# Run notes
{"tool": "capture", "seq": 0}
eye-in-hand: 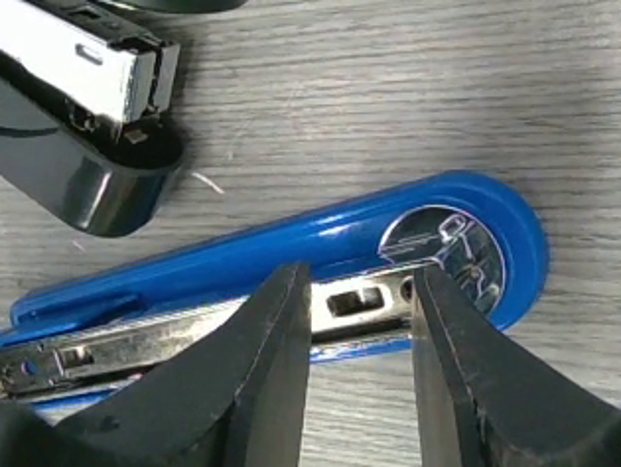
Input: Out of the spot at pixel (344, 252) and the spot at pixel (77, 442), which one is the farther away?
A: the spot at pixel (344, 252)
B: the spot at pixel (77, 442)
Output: A
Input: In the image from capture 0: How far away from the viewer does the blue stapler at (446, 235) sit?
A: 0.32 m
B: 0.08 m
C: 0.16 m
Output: C
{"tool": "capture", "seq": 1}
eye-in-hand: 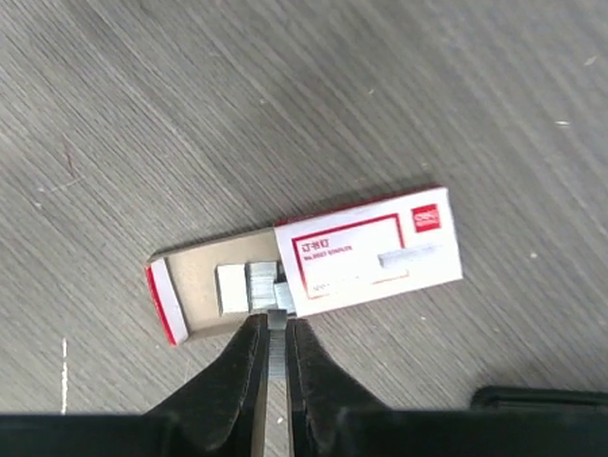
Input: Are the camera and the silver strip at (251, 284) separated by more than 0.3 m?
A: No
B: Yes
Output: A
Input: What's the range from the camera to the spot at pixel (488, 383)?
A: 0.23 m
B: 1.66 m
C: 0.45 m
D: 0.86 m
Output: A
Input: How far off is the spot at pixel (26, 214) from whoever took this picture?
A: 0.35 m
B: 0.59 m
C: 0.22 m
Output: C
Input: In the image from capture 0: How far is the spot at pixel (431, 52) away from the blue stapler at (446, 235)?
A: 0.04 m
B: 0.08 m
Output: A
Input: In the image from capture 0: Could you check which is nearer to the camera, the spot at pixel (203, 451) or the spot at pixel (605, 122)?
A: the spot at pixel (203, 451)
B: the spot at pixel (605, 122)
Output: A
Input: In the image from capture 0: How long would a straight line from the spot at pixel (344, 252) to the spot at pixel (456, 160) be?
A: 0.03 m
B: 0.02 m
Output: A
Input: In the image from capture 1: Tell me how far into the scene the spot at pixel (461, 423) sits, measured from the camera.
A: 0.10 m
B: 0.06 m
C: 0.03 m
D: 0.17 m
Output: C
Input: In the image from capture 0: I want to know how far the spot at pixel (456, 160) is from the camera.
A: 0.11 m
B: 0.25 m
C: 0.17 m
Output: C
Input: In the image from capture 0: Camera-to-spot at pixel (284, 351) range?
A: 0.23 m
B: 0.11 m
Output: B
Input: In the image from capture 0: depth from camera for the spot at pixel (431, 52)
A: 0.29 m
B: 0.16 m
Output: B
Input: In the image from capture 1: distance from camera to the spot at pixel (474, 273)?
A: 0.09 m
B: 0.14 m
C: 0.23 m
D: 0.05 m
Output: C
